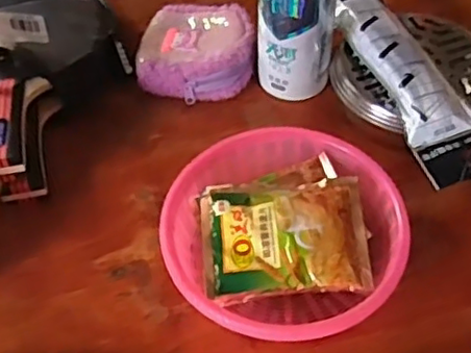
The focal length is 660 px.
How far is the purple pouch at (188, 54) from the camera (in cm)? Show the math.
Edge pixels: (136, 54), (255, 54)
Real size ≈ 11.0 cm
Size in pixels = 255 - 136 = 119 px
Depth = focal length * real size / size in pixels = 660 * 11.0 / 119 = 61.0 cm
